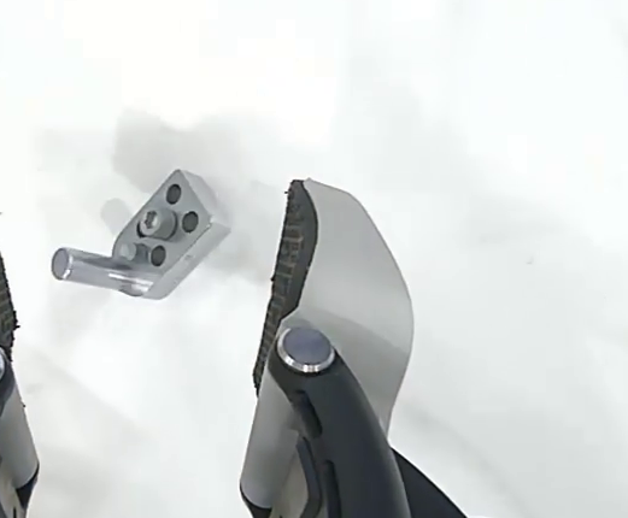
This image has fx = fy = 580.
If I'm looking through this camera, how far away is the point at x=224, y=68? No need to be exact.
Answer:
165 millimetres
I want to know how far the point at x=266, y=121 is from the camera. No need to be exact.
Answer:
169 millimetres
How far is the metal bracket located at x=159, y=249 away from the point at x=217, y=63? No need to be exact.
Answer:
58 millimetres
